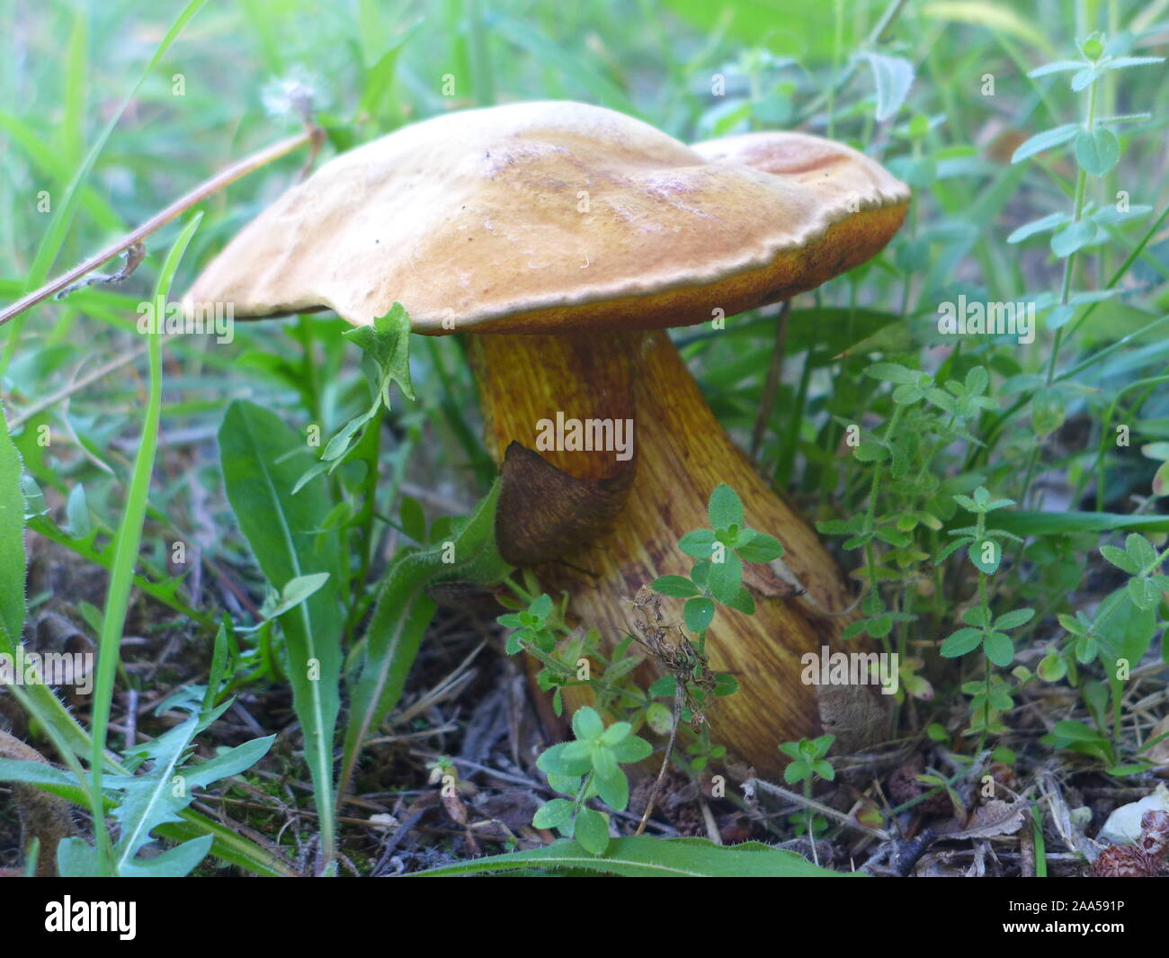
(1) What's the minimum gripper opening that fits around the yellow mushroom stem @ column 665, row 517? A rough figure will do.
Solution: 5 cm
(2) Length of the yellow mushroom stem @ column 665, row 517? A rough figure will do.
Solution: 9 cm
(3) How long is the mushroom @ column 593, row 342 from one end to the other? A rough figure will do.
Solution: 12 cm
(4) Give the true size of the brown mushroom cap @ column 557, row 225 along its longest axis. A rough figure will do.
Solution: 11 cm
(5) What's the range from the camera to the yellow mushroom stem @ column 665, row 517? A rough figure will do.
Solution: 22 cm
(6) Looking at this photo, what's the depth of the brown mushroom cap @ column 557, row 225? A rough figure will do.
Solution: 19 cm
